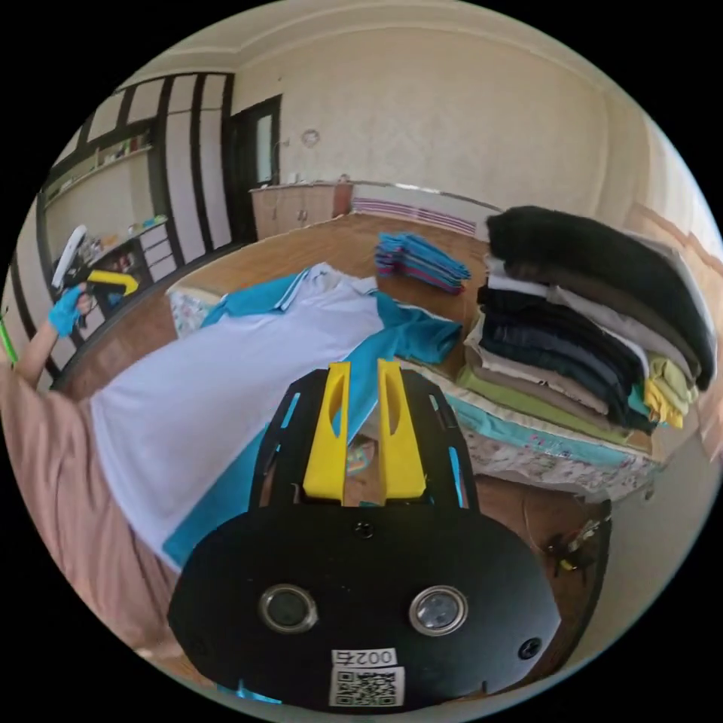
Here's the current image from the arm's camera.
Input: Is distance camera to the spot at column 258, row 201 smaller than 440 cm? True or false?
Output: true
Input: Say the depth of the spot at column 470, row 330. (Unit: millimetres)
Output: The depth is 631 mm.
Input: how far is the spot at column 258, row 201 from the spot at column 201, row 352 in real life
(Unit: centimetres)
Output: It comes to 283.2 cm.
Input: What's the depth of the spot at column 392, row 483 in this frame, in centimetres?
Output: The spot at column 392, row 483 sits about 6.1 cm away.
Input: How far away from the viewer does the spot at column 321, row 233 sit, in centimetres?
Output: About 139.1 cm from the camera.
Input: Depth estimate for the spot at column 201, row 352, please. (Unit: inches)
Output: 17.2 in from the camera.
